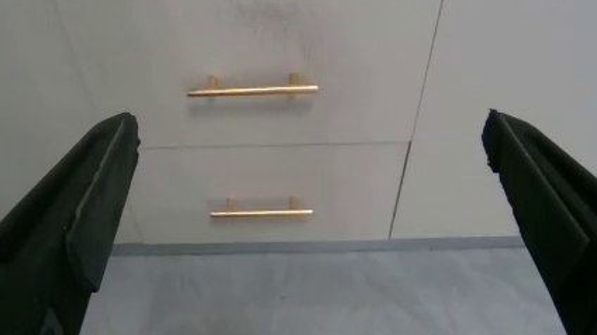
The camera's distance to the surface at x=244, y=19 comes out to 19 in.
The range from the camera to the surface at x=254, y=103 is 22 in.
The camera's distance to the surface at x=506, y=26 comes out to 20 in.
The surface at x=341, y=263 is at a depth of 32 in.
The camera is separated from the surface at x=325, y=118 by 23 in.
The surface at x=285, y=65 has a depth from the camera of 21 in.
